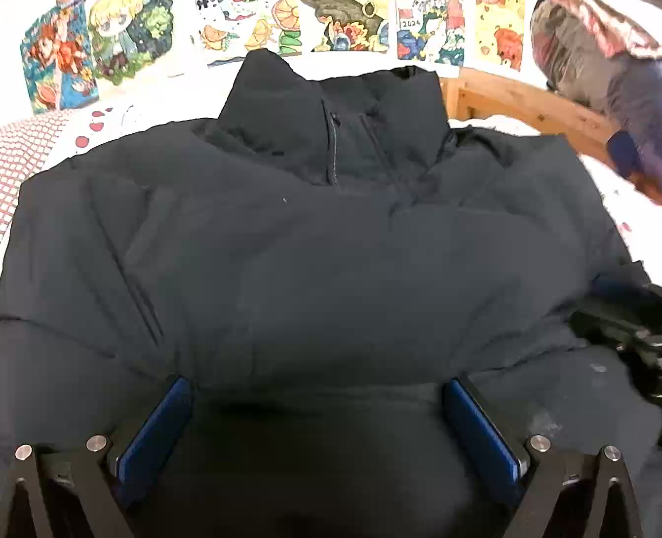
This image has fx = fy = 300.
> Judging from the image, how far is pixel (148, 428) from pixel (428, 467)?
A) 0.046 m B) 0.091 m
B
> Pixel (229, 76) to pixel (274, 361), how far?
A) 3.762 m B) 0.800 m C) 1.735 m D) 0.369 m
B
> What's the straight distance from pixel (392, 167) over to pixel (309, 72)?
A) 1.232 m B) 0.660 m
B
